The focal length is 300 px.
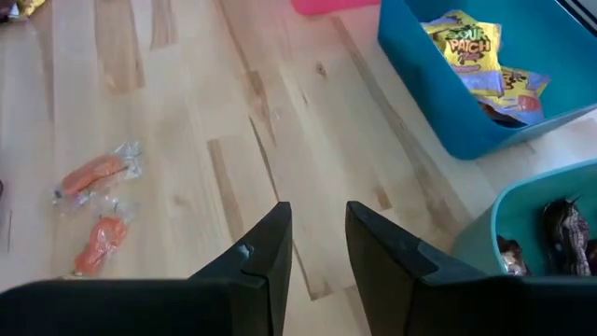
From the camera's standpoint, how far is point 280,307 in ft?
0.24

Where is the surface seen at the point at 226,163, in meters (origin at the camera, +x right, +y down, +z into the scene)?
(-0.061, -0.002, 0.265)

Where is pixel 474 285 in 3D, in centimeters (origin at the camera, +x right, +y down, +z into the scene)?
(2.7, 1.8, 4.6)

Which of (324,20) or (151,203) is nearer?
(151,203)

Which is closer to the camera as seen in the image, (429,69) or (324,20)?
(429,69)

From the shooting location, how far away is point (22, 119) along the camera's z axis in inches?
11.14

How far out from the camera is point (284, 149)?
271 millimetres

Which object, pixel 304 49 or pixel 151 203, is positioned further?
pixel 304 49

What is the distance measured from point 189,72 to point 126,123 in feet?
0.26

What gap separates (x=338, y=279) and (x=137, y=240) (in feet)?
0.52

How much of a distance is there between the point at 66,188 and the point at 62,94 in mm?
106

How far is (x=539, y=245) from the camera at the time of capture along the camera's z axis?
0.23 meters

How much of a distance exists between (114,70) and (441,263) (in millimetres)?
347

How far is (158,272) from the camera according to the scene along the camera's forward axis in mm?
228

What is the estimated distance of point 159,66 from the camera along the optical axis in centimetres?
31.0

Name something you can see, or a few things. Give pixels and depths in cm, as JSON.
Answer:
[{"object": "blue bin", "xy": [485, 84], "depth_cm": 25.0}]

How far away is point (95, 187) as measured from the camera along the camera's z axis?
0.26 meters

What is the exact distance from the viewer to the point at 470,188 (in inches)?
10.07
